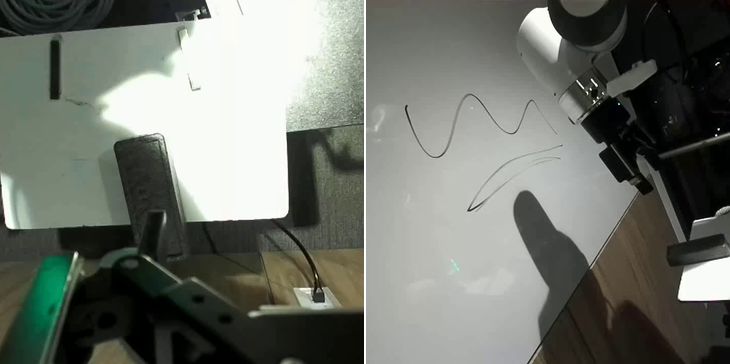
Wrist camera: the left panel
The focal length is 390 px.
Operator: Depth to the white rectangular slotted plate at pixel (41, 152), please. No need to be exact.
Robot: Its depth is about 41 centimeters.
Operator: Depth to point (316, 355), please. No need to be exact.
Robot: Its depth is about 7 centimeters.
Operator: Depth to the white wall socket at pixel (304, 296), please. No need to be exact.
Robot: Its depth is about 86 centimeters.
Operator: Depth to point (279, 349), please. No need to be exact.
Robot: Its depth is about 7 centimeters.
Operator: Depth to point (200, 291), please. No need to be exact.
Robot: Its depth is about 9 centimeters.
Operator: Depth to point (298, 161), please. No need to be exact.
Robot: Its depth is about 127 centimeters.
